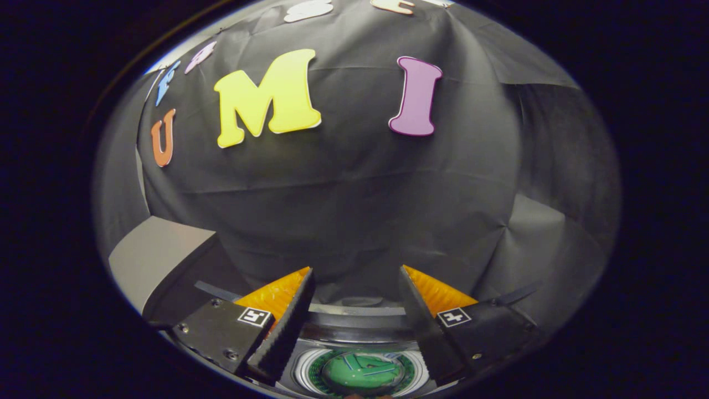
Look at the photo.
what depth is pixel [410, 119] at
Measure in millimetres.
445
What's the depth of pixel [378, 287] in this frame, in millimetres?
773
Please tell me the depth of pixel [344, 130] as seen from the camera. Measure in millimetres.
452
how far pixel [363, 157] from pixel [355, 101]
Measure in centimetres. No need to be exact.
19
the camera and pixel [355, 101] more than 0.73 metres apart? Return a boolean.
False
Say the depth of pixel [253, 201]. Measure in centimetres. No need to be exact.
55
